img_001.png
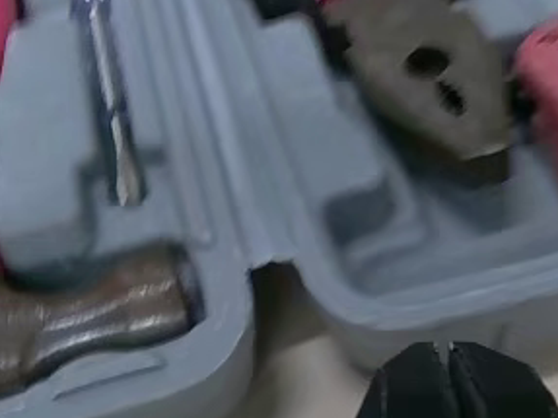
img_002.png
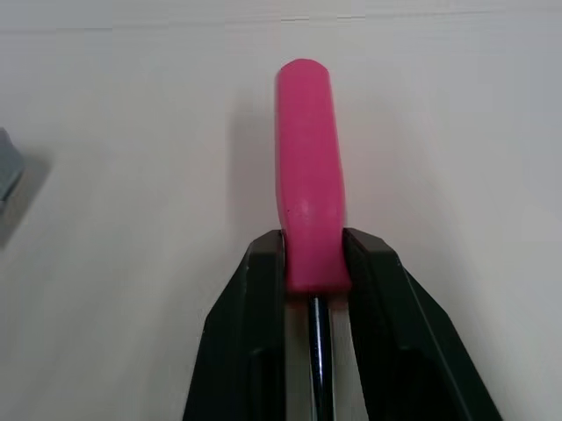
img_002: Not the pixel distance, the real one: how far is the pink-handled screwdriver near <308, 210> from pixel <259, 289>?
Best guess: 0.032 meters.
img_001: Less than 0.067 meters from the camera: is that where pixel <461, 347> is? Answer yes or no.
No.
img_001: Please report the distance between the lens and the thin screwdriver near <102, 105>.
Close to 0.161 meters.
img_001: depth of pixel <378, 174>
0.138 meters from the camera.
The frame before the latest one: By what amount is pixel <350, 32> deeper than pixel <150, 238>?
By about 0.029 meters.
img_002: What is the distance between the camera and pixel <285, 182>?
Approximately 0.097 meters.
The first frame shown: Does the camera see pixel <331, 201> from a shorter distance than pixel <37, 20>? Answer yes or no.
Yes.
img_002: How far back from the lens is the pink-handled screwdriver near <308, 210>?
0.092 meters.
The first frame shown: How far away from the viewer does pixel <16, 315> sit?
Maybe 0.120 meters.
